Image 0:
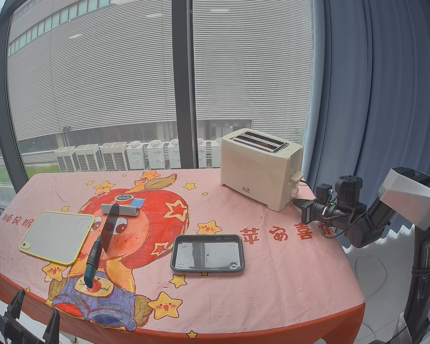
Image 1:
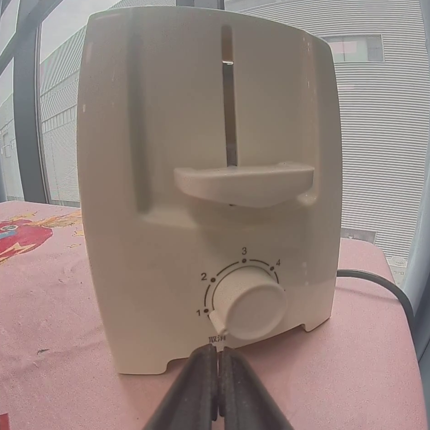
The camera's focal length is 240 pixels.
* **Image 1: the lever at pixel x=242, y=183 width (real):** 12 mm
